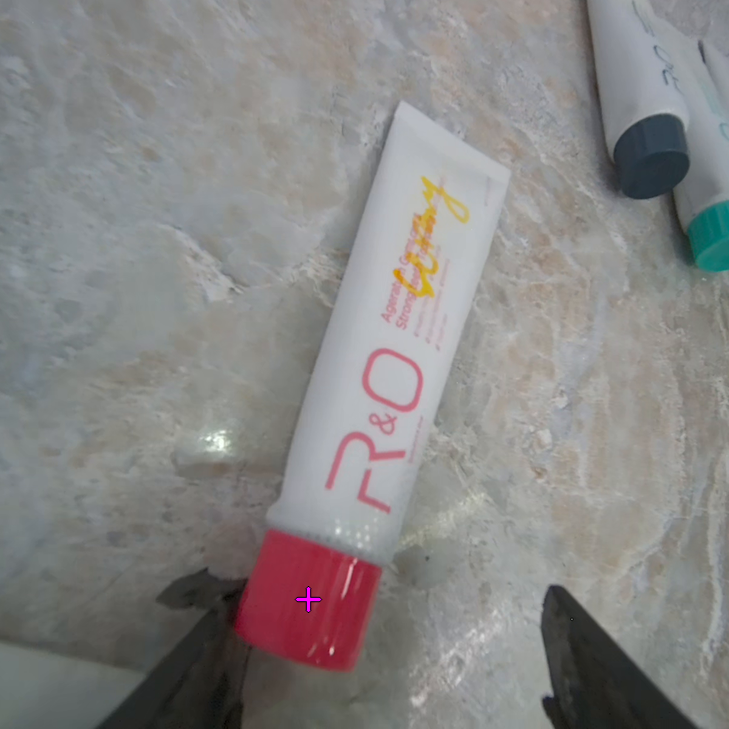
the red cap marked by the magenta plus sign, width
That'd be about 2.7 cm.

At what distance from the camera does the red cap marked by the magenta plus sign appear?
I'd say 8.2 cm.

